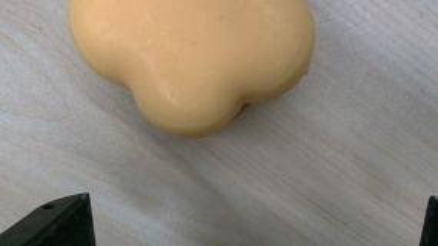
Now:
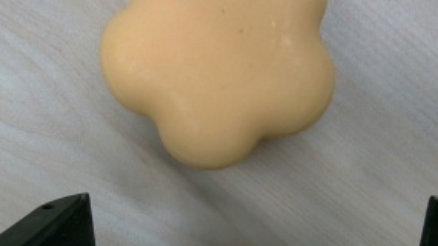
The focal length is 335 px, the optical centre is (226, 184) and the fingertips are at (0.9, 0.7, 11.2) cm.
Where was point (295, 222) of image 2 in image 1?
[290, 195]
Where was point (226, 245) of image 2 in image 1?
[219, 222]
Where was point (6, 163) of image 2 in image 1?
out of view
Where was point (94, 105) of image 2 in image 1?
[77, 82]
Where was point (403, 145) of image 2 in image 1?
[399, 108]
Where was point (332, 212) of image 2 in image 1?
[328, 184]
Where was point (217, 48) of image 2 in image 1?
[185, 2]
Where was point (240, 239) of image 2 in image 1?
[232, 215]
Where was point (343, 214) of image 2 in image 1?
[339, 185]
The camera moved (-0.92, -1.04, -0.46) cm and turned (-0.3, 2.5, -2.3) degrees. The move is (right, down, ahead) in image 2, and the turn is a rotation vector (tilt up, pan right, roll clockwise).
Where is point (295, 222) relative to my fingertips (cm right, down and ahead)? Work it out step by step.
In image 1: (290, 195)
Lens distortion: small
With the camera's turn undone = (290, 195) rotated by (0.3, -2.5, 2.3) degrees = (275, 195)
Parallax in y = 195 - 222 = -27 px
Pixels from centre = 195 - 184 = 11 px
Depth = (focal length * move down - pixels from centre * move ahead) / parallax = (335 * (-1.04) - 11 * (-0.46)) / (-27) = (-348.4 - (-5.06)) / (-27) = -343.34 / (-27) = 12.7 cm
Right of the camera = (x - centre x) * depth / focal length = (295 - 226) * 12.7 / 335 = 2.6 cm
Down from the camera = (y - centre y) * depth / focal length = (222 - 184) * 12.7 / 335 = 1.4 cm
Offset = (right, down, depth) - fingertips = (2.6, 1.4, 12.7) - (0.9, 0.7, 11.2) = (1.7, 0.7, 1.5) cm
Is that point where the fingertips would close? maybe
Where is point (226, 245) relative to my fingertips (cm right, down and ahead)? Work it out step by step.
In image 1: (219, 222)
Lens distortion: small
With the camera's turn undone = (219, 222) rotated by (0.3, -2.5, 2.3) degrees = (203, 220)
Parallax in y = 220 - 245 = -25 px
Pixels from centre = 220 - 184 = 36 px
Depth = (focal length * move down - pixels from centre * move ahead) / parallax = (335 * (-1.04) - 36 * (-0.46)) / (-25) = (-348.4 - (-16.56)) / (-25) = -331.84 / (-25) = 13.3 cm
Right of the camera = (x - centre x) * depth / focal length = (226 - 226) * 13.3 / 335 = 0.0 cm
Down from the camera = (y - centre y) * depth / focal length = (245 - 184) * 13.3 / 335 = 2.4 cm
Offset = (right, down, depth) - fingertips = (0.0, 2.4, 13.3) - (0.9, 0.7, 11.2) = (-0.9, 1.7, 2.1) cm
Is that point where the fingertips would close? no
